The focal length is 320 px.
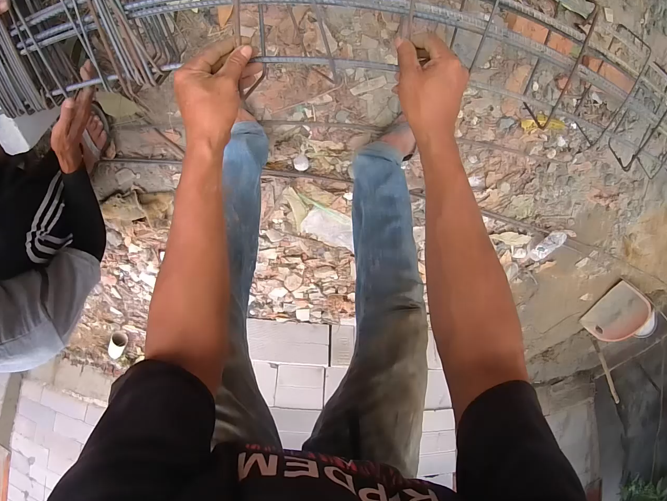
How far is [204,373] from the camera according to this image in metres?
0.29

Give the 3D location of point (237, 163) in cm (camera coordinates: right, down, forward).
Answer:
(-17.6, -16.3, 56.9)

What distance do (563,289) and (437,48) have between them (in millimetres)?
1385

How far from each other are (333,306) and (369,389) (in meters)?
0.90

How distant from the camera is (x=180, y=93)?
0.28 metres

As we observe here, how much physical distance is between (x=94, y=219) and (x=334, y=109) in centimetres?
58.3

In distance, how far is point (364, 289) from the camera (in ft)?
1.85

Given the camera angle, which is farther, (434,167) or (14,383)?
(14,383)

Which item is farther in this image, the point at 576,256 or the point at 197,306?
the point at 576,256

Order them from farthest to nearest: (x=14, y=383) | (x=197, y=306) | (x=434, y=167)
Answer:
(x=14, y=383)
(x=434, y=167)
(x=197, y=306)

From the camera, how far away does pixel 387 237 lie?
0.60 metres

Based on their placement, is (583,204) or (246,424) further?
(583,204)

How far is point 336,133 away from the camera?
725mm

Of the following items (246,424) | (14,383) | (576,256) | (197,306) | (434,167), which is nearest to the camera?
(197,306)

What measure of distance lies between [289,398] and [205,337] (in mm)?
1046

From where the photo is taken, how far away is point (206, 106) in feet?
0.94

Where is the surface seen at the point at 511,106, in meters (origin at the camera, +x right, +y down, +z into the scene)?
(0.438, -0.341, 0.637)

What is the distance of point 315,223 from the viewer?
97.0 centimetres

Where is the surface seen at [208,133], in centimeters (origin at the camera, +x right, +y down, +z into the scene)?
(-12.3, -11.8, 29.2)

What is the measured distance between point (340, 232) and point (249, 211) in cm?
47.1

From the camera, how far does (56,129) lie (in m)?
0.35

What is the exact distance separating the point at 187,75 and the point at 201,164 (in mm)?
103

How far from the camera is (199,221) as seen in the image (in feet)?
0.97
